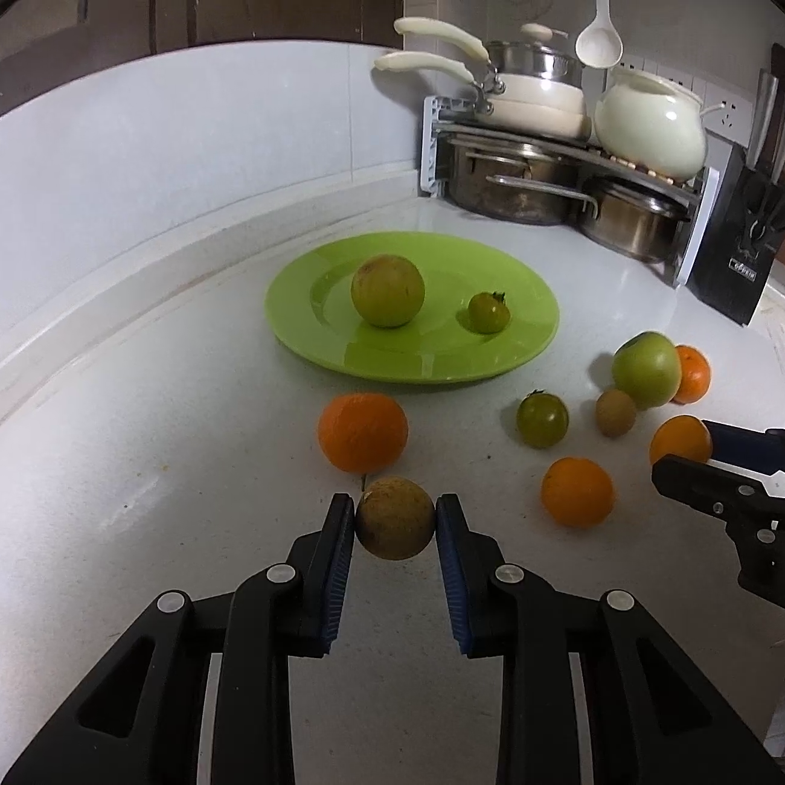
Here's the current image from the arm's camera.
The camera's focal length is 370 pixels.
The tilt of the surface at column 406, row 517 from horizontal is 16 deg.
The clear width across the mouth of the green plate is 0.20 m.
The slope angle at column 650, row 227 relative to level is 84 deg.
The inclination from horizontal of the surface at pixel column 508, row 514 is 0 deg.
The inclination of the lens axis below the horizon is 45 deg.
